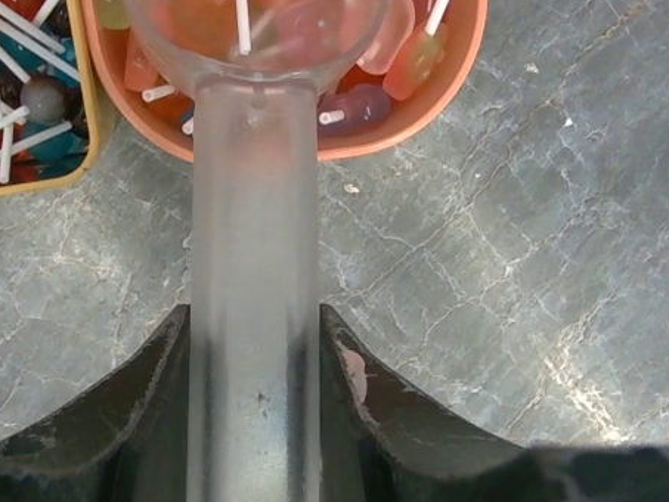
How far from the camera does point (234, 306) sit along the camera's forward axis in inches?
4.85

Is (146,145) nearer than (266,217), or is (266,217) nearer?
(266,217)

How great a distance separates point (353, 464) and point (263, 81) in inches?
3.43

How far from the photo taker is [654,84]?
236mm

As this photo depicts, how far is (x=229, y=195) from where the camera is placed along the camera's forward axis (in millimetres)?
129

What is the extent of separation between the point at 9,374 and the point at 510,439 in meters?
0.196

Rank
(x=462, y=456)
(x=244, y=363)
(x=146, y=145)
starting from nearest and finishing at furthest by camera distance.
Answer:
(x=462, y=456)
(x=244, y=363)
(x=146, y=145)

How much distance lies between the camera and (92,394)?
91 mm

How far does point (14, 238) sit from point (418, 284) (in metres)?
0.142

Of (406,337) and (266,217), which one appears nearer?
(266,217)

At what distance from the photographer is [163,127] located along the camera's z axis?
6.33 inches

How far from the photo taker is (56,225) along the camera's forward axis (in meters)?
0.201

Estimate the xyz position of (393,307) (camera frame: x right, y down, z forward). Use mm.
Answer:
(21, 21, 239)

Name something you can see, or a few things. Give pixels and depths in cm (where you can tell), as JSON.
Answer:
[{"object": "clear plastic scoop", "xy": [254, 210]}, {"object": "candies", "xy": [409, 62], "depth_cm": 17.6}]

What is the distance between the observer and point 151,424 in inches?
3.11

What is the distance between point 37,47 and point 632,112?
0.199 metres

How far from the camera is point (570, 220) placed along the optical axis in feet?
0.804

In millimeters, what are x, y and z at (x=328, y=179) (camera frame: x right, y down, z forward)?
(-3, -24, 219)
